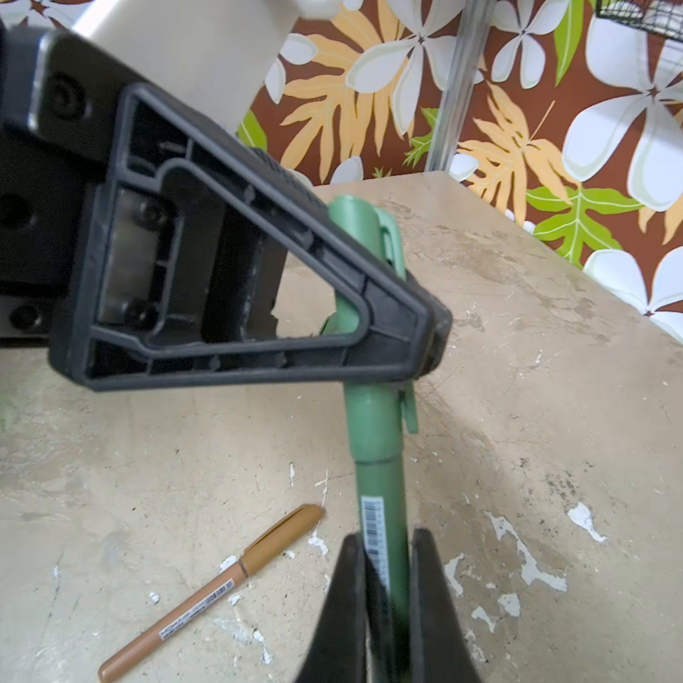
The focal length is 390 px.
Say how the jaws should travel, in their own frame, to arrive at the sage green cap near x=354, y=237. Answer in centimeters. 0.5cm to the left, 6.7cm up, 2.8cm forward
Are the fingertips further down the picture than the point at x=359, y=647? no
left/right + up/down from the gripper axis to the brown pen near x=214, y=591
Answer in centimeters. 9.9cm to the left, 14.5cm down
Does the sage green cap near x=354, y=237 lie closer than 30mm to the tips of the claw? no
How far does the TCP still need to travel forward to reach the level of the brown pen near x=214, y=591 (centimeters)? approximately 8.3cm
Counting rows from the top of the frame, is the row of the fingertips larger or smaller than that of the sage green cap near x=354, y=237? larger
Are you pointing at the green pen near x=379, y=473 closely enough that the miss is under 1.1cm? no
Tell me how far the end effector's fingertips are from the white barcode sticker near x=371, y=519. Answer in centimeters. approximately 1.6cm
